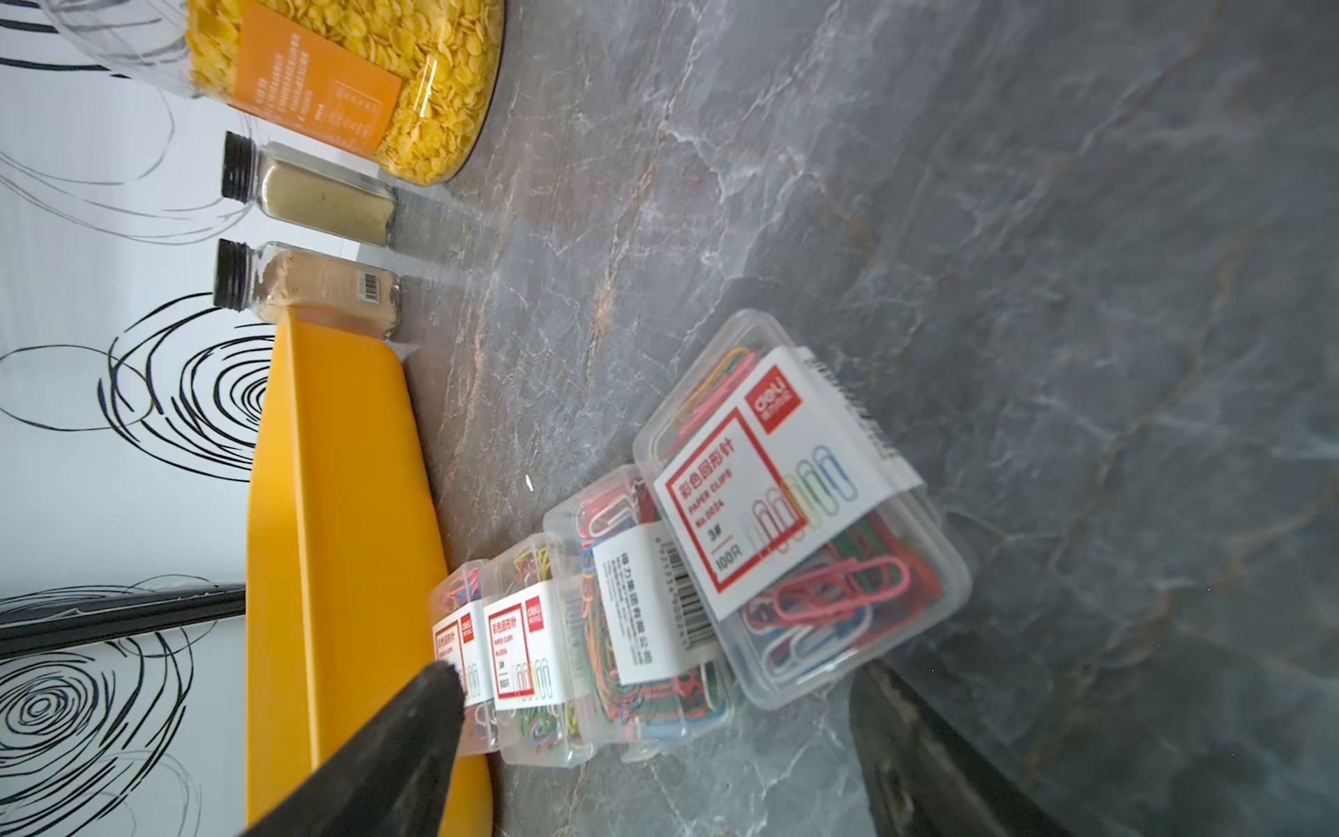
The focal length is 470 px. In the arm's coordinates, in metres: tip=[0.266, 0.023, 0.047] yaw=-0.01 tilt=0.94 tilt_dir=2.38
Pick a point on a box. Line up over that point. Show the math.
Box: at (326, 507)
Where the gripper would land: (771, 637)
Offset right in the image ≈ -0.213 m
Offset up in the image ≈ 0.024 m
Image right, in the arm's axes = (cos(yaw), sin(yaw)) = (cos(-0.01), sin(-0.01)) = (1.000, -0.010)
Image up, in the arm's axes = (-sin(yaw), cos(yaw)) = (0.010, 1.000)
Move = offset right × image right + offset up × image up = -0.213 × (1.000, -0.010) + 0.024 × (0.010, 1.000) = (-0.213, 0.026) m
New position = tip + move = (0.266, 0.023) + (-0.213, 0.026) = (0.053, 0.049) m
Distance to move = √((-0.213)² + 0.026²) = 0.215 m
Lined up to begin with (within 0.02 m)? 0.215 ≥ 0.02, so no
